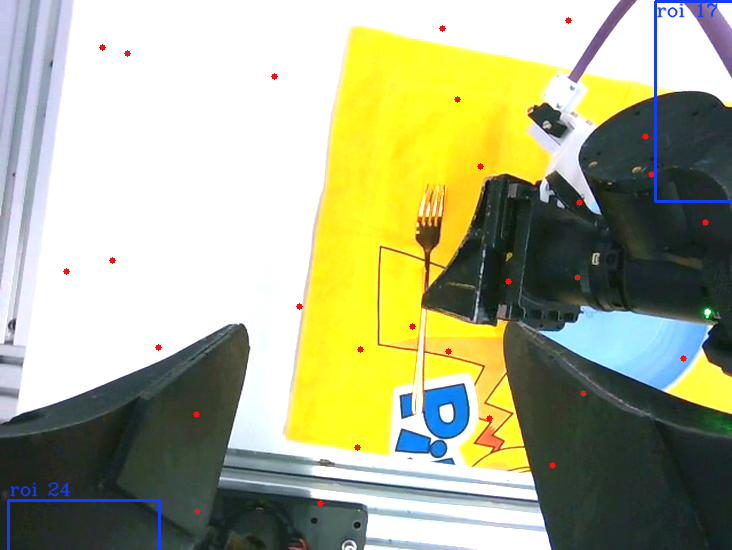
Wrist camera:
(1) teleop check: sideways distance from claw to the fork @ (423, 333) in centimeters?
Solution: Right by 4.6 cm.
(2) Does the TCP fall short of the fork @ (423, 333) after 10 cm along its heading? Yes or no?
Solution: Yes.
